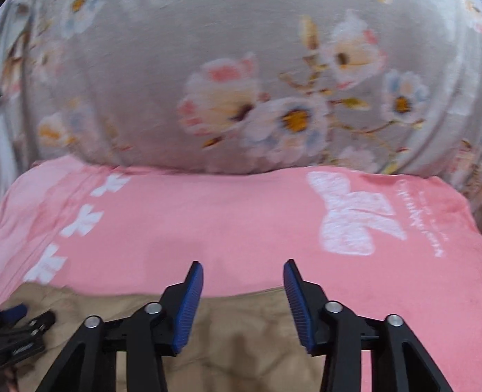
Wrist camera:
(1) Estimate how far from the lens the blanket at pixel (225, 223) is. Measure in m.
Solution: approximately 0.39 m
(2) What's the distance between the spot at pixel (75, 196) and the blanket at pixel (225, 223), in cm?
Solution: approximately 43 cm
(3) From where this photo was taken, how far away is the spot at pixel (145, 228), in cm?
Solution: approximately 39 cm
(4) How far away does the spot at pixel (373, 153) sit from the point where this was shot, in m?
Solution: approximately 0.50 m
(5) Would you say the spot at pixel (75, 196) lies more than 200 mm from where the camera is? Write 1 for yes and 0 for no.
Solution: 1
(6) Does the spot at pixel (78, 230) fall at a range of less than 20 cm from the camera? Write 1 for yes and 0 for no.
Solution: 0
